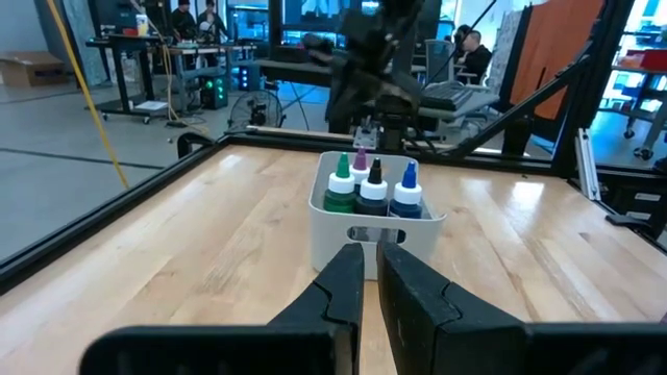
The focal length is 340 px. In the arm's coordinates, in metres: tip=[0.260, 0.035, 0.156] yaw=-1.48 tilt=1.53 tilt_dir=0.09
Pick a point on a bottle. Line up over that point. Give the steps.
Bottle: pixel (339, 194)
Going straight down, the gripper lands: below the image
Error right in the image ≈ -0.004 m
Error up in the image ≈ 0.231 m
Image right, in the arm's axes = (cos(yaw), sin(yaw)) = (cos(-1.48), sin(-1.48)) = (0.091, -0.996)
Image up, in the arm's axes = (-sin(yaw), cos(yaw)) = (0.996, 0.091)
Move = error right · image right + error up · image up = -0.004 · (0.091, -0.996) + 0.231 · (0.996, 0.091) = (0.230, 0.025) m
Target = tip + move = (0.260, 0.035) + (0.230, 0.025) = (0.490, 0.060) m
Length of the move = √(0.230² + 0.025²) = 0.231 m
Lined up to begin with (within 0.02 m)? 0.231 ≥ 0.02, so no
